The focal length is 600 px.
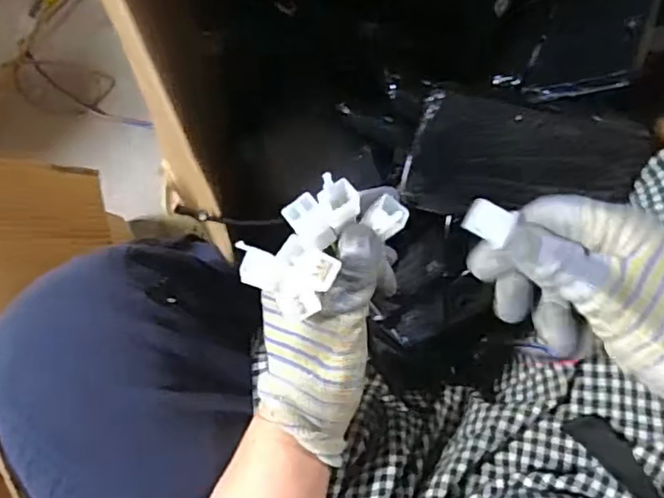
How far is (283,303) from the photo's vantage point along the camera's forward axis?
12.72 inches

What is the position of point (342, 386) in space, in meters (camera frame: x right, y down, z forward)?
(0.006, 0.075, 0.329)

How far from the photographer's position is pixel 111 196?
81.1 centimetres

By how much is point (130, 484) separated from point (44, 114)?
2.141ft

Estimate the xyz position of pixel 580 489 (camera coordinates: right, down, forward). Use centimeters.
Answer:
(14.8, 14.3, 36.0)

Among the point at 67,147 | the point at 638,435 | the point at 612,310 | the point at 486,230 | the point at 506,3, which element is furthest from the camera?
the point at 67,147

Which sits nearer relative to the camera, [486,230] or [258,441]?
[486,230]

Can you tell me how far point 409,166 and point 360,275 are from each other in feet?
0.498

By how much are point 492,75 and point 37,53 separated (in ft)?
1.864

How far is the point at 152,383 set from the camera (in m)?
0.364

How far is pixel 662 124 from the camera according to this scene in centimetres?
59.6

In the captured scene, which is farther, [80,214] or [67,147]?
[67,147]

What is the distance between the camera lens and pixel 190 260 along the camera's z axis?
0.447m

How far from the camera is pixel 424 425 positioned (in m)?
0.416

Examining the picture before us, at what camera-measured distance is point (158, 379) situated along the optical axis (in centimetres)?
36.6

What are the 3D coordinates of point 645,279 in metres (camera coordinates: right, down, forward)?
(0.140, 0.014, 0.269)

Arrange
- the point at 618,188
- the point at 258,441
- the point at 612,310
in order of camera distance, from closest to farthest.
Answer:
the point at 612,310
the point at 258,441
the point at 618,188

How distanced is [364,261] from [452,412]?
18.2 cm

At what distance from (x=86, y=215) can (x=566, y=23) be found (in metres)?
0.472

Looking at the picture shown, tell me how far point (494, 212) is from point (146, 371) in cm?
22.4

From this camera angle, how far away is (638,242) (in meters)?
0.278

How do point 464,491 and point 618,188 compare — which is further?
point 618,188

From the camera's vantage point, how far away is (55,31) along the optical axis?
757mm
